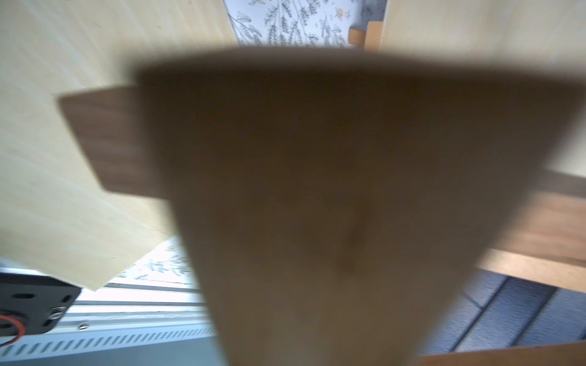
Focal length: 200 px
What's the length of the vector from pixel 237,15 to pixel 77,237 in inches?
Around 11.5 in, point to point.
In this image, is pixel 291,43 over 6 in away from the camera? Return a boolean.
true
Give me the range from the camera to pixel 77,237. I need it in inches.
The camera is 9.0 in from pixel 77,237.
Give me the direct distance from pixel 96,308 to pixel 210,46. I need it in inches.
It comes to 14.0 in.
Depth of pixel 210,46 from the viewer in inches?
About 8.7 in.
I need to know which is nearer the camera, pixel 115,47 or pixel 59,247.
pixel 115,47
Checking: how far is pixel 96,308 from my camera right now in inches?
11.2 in from the camera.
